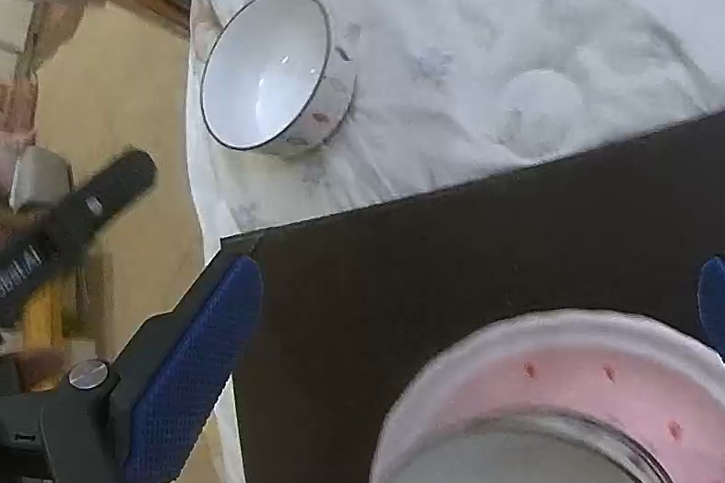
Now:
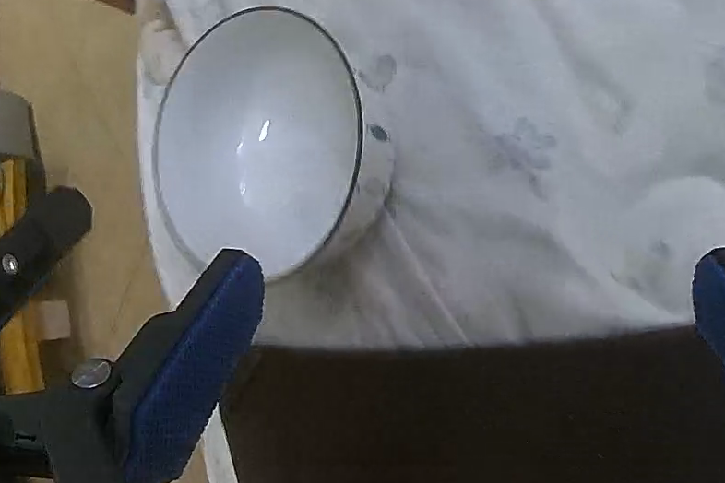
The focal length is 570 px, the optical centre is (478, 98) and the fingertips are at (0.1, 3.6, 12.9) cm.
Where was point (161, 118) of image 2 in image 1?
[204, 78]
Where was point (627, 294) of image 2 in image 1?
[495, 147]
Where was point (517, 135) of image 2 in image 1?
[429, 57]
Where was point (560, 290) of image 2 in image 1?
[454, 150]
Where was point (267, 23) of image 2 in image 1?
[282, 1]
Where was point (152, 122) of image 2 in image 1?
[198, 85]
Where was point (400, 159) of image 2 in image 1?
[360, 84]
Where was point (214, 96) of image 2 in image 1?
[243, 54]
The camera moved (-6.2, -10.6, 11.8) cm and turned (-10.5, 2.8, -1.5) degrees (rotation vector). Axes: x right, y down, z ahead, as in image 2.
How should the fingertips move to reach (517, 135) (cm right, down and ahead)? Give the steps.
In image 1: (429, 57)
Lens distortion: small
Corrected for the turn = (429, 57) rotated by (10.5, -2.8, 1.5) degrees = (401, -53)
Parallax in y = -53 - 135 = -188 px
Pixels from centre = -53 - 98 = -151 px
Depth = (focal length * move down - pixels from centre * move ahead) / parallax = (570 * (-10.6) - (-151) * 11.8) / (-188) = (-6042 - (-1781.8)) / (-188) = -4260.2 / (-188) = 22.7 cm
Right of the camera = (x - centre x) * depth / focal length = (517 - 478) * 22.7 / 570 = 1.6 cm
Down from the camera = (y - centre y) * depth / focal length = (135 - 98) * 22.7 / 570 = 1.5 cm
Offset = (right, down, depth) - fingertips = (1.6, 1.5, 22.7) - (0.1, 3.6, 12.9) = (1.5, -2.1, 9.8) cm
Would the fingertips close on that exact spot? no
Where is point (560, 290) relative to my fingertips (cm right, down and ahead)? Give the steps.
In image 1: (454, 150)
Lens distortion: small
Corrected for the turn = (454, 150) rotated by (10.5, -2.8, 1.5) degrees = (426, 44)
Parallax in y = 44 - 290 = -246 px
Pixels from centre = 44 - 98 = -54 px
Depth = (focal length * move down - pixels from centre * move ahead) / parallax = (570 * (-10.6) - (-54) * 11.8) / (-246) = (-6042 - (-637.2)) / (-246) = -5404.8 / (-246) = 22.0 cm
Right of the camera ~ 3.3 cm
Down from the camera ~ 7.8 cm
Offset = (right, down, depth) - fingertips = (3.3, 7.8, 22.0) - (0.1, 3.6, 12.9) = (3.2, 4.2, 9.1) cm
Would the fingertips close on that exact spot? no
